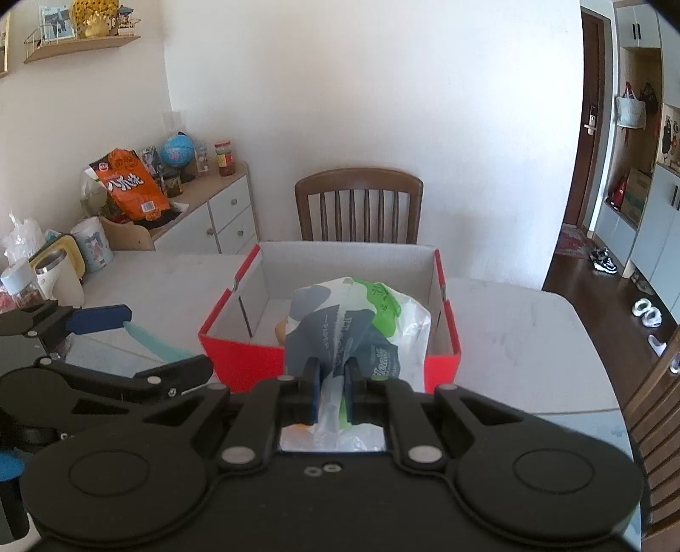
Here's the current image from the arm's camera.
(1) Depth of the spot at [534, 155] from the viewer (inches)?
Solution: 34.7
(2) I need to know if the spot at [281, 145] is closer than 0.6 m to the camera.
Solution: nope
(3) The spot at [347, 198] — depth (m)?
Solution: 1.120
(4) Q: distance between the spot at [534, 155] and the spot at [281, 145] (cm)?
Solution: 93.3
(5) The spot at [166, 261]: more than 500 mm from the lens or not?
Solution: yep
